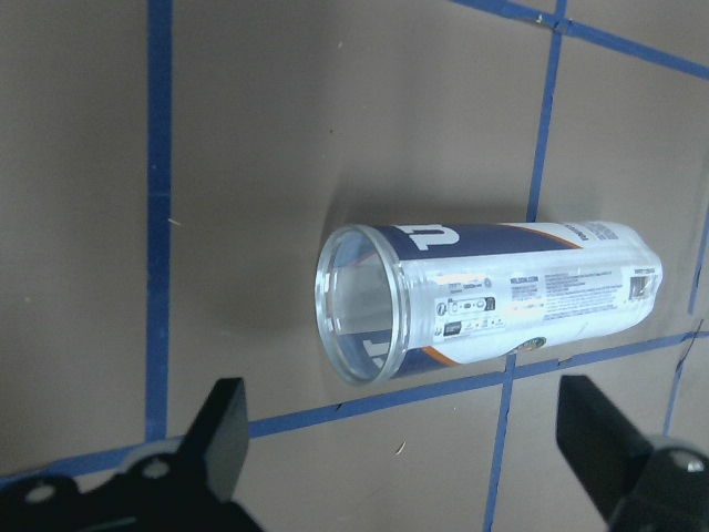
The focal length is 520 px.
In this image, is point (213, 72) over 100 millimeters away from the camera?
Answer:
yes
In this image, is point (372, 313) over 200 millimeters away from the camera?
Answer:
yes
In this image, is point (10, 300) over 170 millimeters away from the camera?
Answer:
yes
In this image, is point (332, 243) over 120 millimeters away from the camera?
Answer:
yes
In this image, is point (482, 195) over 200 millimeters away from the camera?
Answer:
yes
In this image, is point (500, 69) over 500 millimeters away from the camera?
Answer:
no
